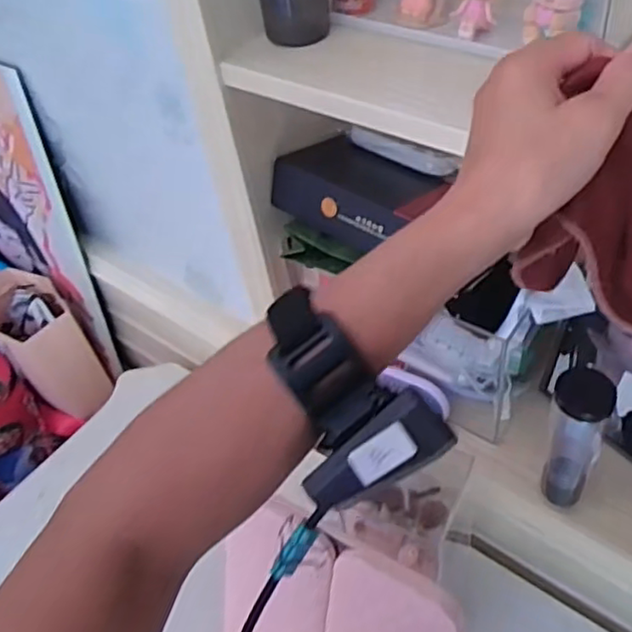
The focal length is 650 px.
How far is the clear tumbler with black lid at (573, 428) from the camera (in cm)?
61.5
